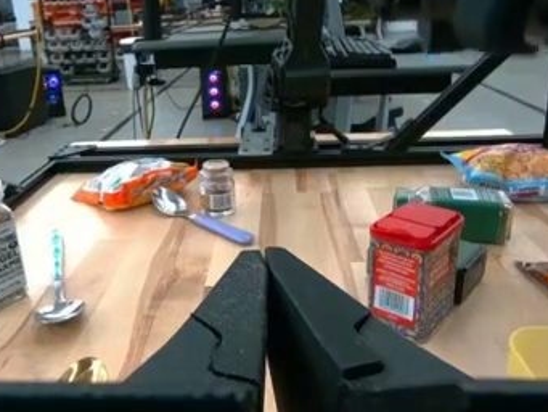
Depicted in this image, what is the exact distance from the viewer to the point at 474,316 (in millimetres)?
423

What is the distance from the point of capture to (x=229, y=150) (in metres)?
0.819

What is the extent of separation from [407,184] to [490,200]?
0.179 m

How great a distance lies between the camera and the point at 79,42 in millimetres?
4703

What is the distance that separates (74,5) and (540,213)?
488.0cm

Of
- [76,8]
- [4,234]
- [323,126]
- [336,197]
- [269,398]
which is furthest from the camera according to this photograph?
[76,8]

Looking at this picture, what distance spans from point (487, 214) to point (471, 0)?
0.322 m

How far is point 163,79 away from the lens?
1.302 m

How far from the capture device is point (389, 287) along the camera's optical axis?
38.8cm

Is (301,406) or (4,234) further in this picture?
(4,234)

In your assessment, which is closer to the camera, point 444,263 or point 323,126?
point 444,263

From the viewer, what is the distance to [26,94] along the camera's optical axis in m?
4.349

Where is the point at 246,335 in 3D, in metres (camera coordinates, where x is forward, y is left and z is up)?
(0.070, 0.004, -0.017)

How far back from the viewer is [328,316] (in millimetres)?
76

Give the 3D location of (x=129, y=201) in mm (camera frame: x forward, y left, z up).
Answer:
(623, 178, 5)

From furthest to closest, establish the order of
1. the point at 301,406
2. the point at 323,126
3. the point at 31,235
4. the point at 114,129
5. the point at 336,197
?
1. the point at 114,129
2. the point at 323,126
3. the point at 336,197
4. the point at 31,235
5. the point at 301,406

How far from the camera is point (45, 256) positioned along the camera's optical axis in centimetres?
52.0

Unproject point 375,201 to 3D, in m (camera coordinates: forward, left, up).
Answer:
(0.639, -0.118, 0.006)

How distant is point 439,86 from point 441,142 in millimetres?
466

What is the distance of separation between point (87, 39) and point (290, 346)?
5200 mm

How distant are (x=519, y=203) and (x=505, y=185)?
0.033 m

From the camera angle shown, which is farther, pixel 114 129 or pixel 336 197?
pixel 114 129

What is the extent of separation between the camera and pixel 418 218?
392 millimetres
